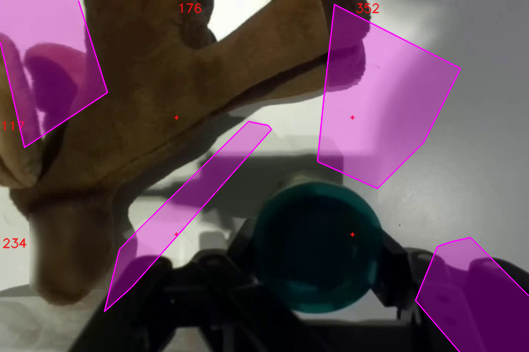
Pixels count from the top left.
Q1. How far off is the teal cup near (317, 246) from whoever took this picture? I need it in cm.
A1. Roughly 14.9 cm from the viewpoint.

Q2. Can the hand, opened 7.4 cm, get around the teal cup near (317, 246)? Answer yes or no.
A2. Yes.

